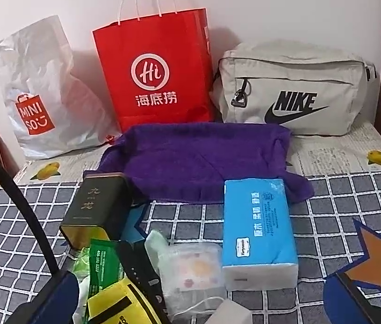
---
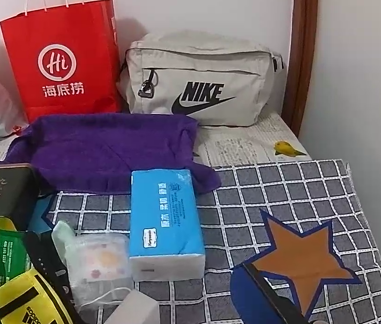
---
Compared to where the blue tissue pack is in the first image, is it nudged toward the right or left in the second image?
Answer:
left
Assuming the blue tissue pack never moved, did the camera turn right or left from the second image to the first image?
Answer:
left
